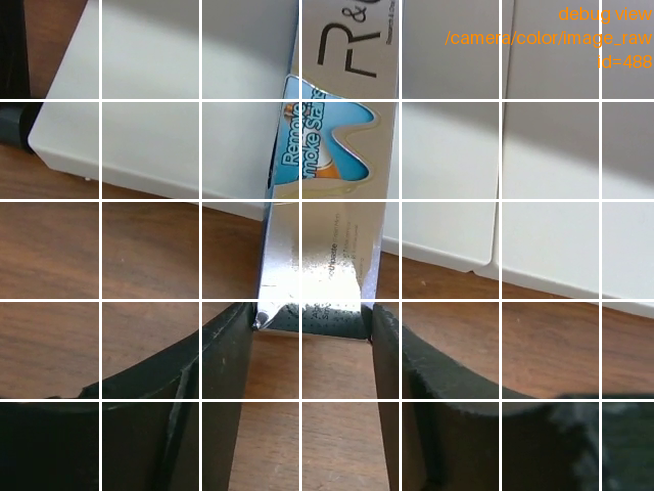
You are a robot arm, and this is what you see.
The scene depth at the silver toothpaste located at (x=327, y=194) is 16 cm.
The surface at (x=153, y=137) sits 18 cm from the camera.
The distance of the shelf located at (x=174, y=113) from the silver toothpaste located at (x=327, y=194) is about 9 cm.
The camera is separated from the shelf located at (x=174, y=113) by 19 cm.
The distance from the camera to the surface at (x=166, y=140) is 19 cm.
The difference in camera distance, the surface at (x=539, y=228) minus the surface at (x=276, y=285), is 8 cm.
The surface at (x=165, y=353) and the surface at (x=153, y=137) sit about 13 cm from each other.
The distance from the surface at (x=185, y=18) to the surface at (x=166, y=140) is 7 cm.
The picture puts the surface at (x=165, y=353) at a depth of 10 cm.
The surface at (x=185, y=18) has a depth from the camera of 20 cm.
